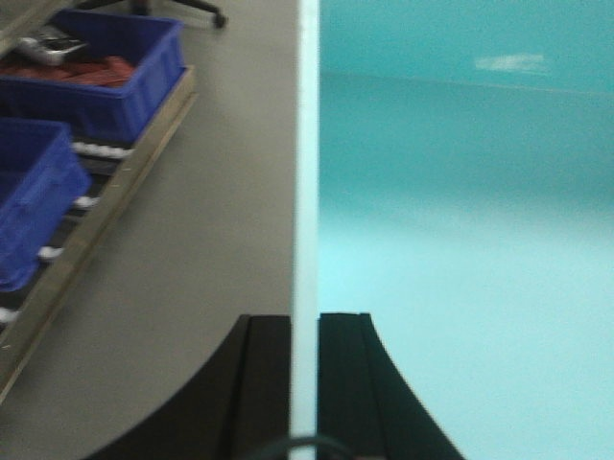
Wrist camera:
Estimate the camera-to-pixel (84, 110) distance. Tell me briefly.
Roughly 127 cm from the viewpoint.
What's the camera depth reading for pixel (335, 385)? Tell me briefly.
About 9 cm from the camera.
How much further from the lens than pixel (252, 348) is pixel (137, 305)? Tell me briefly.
116 cm farther.
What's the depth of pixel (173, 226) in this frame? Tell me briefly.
Looks like 143 cm.
